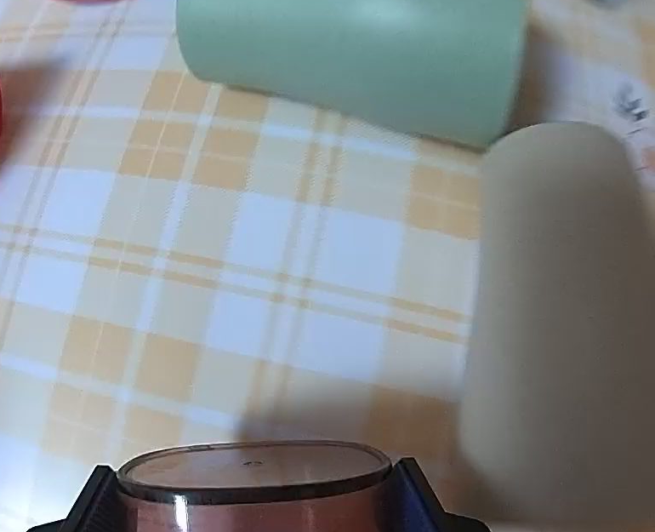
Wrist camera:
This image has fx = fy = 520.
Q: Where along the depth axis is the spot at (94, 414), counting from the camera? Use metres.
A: roughly 0.159m
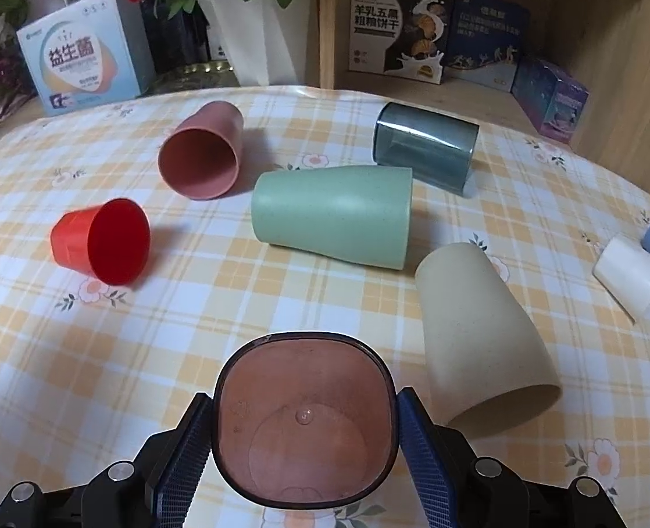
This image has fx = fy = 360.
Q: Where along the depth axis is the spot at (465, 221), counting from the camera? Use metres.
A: roughly 0.307m
